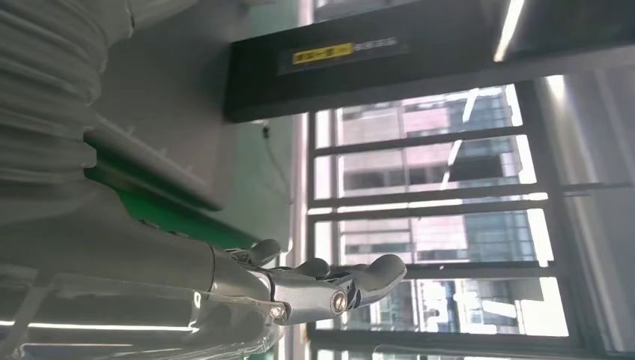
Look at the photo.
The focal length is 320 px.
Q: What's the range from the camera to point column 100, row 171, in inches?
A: It's about 12.9 inches away.
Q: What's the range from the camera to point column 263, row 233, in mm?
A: That's 656 millimetres.
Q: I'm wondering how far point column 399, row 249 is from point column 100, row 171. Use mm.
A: Around 2559 millimetres.
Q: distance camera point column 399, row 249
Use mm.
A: Looks like 2657 millimetres.
